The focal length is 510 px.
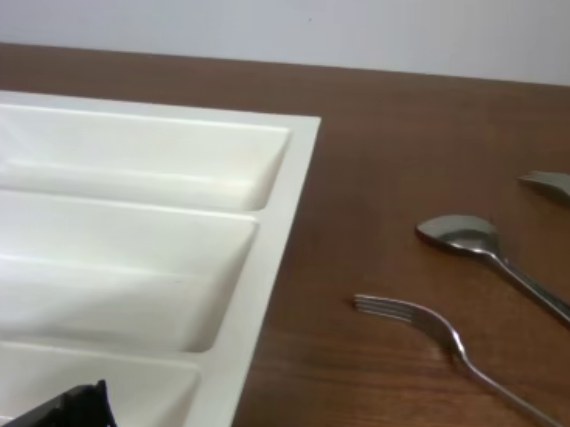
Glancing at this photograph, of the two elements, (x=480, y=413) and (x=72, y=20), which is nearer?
(x=480, y=413)

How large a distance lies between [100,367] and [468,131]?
383 millimetres

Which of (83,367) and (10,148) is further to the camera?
(10,148)

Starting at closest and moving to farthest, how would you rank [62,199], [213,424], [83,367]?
[213,424]
[83,367]
[62,199]

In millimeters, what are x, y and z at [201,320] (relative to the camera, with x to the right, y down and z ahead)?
(-48, 64, 305)

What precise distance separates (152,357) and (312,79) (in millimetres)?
414

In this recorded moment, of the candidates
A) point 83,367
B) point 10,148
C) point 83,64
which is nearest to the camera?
point 83,367

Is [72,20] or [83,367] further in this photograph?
[72,20]

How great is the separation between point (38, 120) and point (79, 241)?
0.127m

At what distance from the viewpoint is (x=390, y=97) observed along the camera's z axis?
20.99 inches

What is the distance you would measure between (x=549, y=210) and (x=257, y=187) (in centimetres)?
22.9

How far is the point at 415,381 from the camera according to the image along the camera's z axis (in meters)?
0.264

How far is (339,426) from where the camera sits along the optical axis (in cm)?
24.7

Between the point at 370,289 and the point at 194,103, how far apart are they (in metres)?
0.303

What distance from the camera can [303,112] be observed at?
508mm

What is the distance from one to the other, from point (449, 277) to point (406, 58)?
1.098ft

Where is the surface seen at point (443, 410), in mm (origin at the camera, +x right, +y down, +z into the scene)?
(82, 102, 249)

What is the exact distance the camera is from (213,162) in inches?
15.68

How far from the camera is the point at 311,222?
1.223ft

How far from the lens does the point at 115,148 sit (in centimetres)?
40.8

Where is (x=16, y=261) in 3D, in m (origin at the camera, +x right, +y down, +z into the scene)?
(-0.173, 0.032, 0.350)

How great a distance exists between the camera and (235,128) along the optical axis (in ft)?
1.240

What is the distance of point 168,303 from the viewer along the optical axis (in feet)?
1.036
